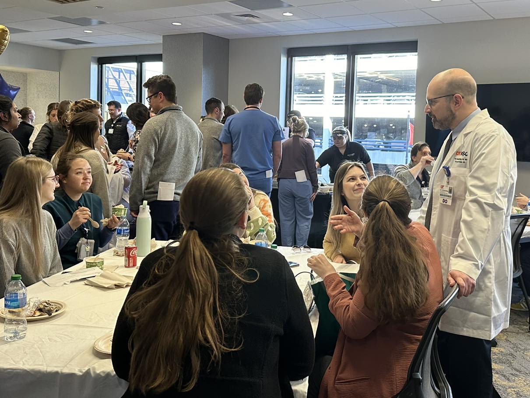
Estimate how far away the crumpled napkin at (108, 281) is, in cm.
220.3
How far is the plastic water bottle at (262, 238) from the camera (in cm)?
276.8
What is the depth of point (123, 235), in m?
2.79
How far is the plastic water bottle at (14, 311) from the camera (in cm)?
168.0
